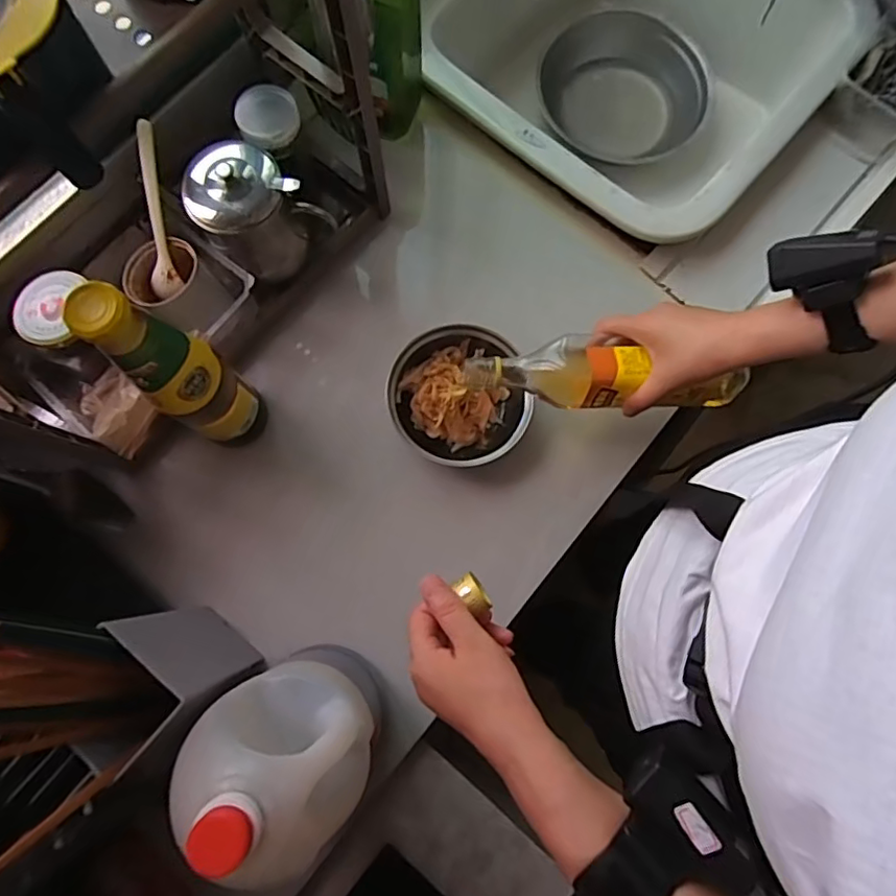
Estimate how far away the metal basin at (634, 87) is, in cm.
85.0
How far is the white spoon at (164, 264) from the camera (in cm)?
55.8
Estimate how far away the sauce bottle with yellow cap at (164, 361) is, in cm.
49.3
